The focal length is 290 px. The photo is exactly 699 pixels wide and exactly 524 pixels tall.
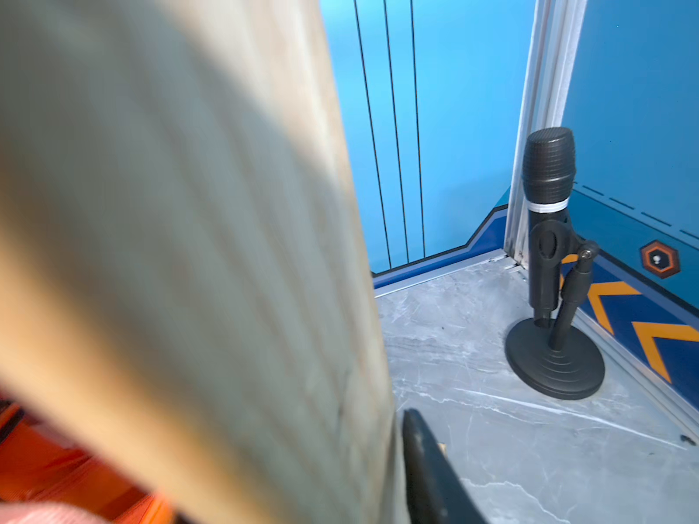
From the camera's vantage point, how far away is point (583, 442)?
32.3 cm

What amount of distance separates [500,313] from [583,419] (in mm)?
166

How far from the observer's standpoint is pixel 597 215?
426 mm

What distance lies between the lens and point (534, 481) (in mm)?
308

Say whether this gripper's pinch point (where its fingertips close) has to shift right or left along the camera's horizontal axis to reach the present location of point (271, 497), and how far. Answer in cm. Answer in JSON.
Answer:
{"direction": "left", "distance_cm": 1.9}

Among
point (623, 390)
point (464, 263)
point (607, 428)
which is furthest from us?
point (464, 263)

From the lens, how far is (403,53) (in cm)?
39.4

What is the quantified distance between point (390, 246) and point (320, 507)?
508 millimetres

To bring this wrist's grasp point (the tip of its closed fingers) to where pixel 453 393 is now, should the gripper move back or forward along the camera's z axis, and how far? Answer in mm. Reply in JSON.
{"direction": "forward", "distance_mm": 299}

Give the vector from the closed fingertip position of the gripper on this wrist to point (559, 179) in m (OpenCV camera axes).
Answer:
(0.195, -0.121, 0.173)

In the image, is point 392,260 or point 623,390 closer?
point 623,390

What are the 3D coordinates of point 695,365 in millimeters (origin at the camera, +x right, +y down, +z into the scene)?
(430, 120, 352)

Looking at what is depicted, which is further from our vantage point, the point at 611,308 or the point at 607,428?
the point at 611,308

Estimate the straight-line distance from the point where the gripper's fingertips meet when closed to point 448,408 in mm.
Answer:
339

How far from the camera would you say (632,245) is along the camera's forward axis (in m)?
0.388

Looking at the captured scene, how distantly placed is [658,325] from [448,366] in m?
0.282

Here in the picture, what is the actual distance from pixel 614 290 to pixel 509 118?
298 millimetres

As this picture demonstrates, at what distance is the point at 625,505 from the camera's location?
27.9cm

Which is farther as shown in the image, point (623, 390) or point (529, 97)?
point (529, 97)

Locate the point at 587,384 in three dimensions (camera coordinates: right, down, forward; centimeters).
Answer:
(29.7, 14.2, 35.8)

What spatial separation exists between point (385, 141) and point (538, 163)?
0.777ft

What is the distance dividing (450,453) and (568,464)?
12.2 centimetres

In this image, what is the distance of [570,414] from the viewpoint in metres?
0.346

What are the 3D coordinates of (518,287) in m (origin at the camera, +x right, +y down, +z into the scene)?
(0.294, 0.041, 0.500)

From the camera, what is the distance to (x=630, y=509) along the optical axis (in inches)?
10.91

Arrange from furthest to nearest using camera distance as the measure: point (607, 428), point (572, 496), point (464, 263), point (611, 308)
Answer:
1. point (464, 263)
2. point (611, 308)
3. point (607, 428)
4. point (572, 496)

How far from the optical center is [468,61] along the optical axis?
41.8cm
